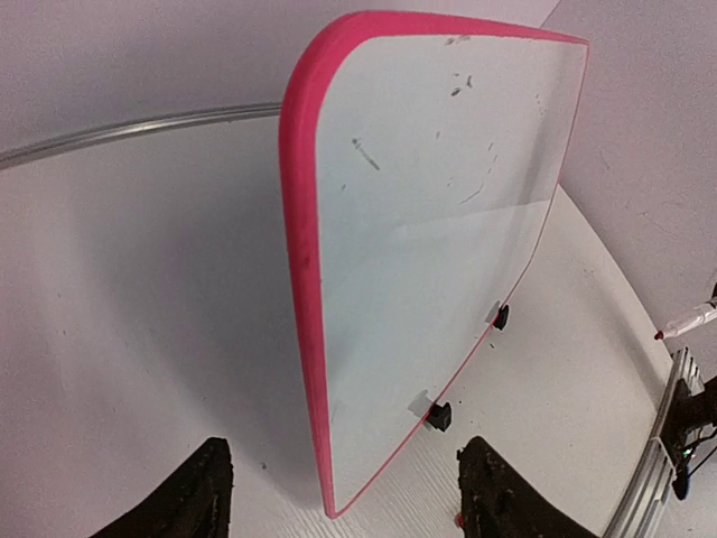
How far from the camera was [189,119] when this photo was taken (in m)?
0.434

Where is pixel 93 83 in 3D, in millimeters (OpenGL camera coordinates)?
(-294, 205, -338)

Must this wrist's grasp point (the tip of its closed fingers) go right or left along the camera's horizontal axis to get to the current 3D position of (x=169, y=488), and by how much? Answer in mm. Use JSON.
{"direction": "left", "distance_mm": 38}

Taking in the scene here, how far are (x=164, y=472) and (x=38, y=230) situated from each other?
25.0 cm

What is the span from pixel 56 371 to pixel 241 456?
164 millimetres

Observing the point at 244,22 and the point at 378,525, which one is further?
the point at 244,22

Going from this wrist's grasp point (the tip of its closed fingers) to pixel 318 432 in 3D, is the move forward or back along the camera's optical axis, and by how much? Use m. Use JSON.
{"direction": "forward", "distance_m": 0.046}

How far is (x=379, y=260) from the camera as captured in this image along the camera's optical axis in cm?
11.2

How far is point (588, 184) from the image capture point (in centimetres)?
70.1

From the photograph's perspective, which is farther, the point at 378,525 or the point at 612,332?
the point at 612,332

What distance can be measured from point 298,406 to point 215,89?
40.5 centimetres

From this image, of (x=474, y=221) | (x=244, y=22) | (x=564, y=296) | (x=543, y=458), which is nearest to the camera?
(x=474, y=221)

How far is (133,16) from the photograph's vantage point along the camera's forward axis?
0.998ft

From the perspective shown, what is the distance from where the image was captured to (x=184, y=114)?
441mm

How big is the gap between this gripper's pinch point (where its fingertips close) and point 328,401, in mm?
37

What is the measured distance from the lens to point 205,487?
7.3 cm

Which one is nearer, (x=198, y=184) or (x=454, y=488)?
(x=454, y=488)

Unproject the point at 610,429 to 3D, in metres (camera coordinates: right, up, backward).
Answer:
(0.370, -0.237, -0.417)

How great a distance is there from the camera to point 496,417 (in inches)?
14.31

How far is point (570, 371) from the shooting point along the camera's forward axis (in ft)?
1.457

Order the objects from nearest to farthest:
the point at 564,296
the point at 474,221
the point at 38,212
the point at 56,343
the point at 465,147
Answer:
the point at 465,147, the point at 474,221, the point at 56,343, the point at 38,212, the point at 564,296

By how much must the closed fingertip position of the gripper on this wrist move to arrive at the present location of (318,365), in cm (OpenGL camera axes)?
(-0.9, 2.1, -1.7)

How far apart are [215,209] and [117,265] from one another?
0.117 m

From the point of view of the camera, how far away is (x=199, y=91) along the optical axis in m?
0.441

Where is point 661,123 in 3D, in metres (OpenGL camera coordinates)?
(0.606, 0.268, -0.533)

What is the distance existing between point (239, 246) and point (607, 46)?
0.785 metres

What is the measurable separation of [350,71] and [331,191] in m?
0.025
